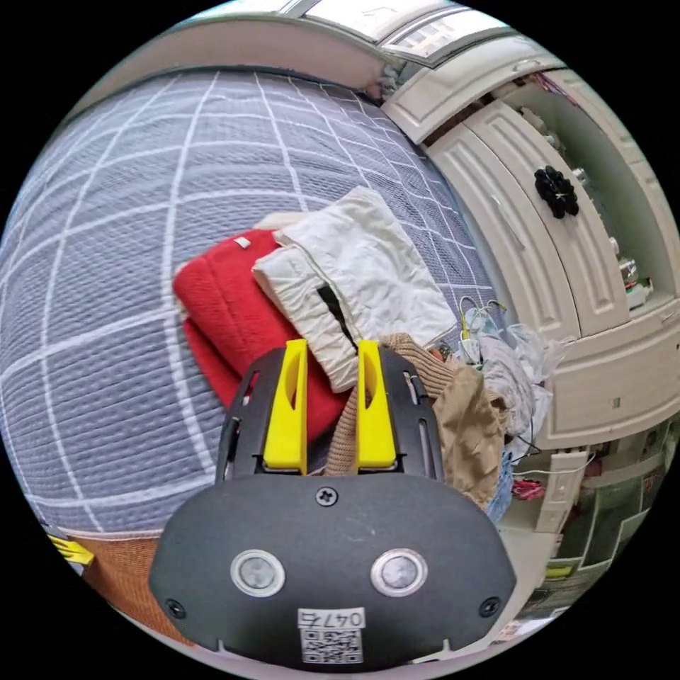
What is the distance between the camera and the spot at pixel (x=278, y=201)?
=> About 23.7 cm.
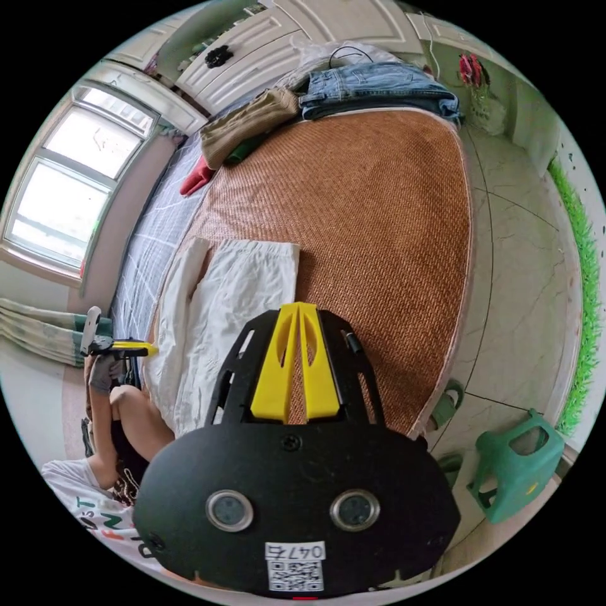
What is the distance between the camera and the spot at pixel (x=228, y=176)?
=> About 38.8 cm.
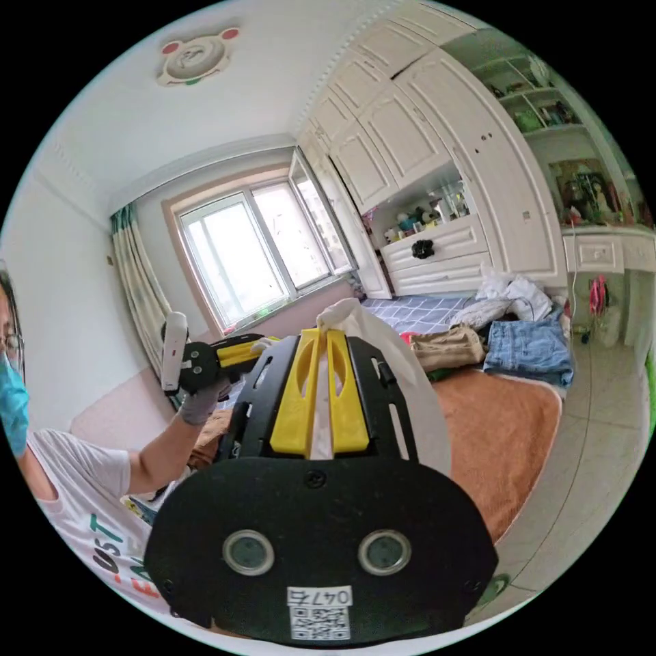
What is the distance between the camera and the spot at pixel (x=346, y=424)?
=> About 6.7 cm.
